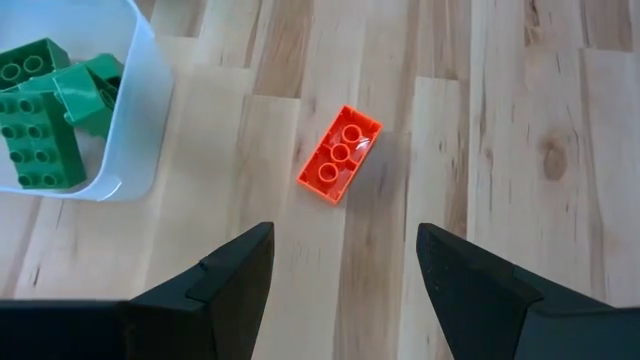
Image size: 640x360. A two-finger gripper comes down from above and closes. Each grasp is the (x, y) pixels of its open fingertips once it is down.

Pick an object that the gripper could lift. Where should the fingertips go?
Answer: [[307, 141], [372, 178]]

